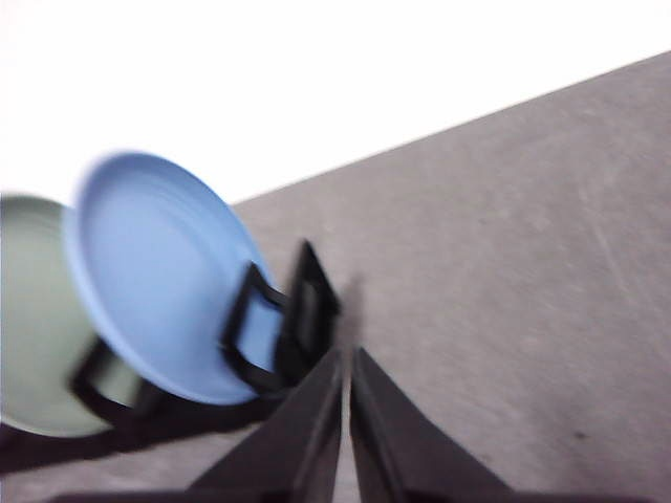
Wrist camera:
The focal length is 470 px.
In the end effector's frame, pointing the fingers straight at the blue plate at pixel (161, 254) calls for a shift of 0.141 metres to the left and 0.063 metres down.
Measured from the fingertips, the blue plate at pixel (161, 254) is 0.282 metres away.
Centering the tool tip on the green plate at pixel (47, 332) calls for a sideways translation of 0.238 metres to the left.
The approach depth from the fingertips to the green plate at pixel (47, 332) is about 0.228 metres.
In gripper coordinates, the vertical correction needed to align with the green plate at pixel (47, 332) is 0.128 metres down.
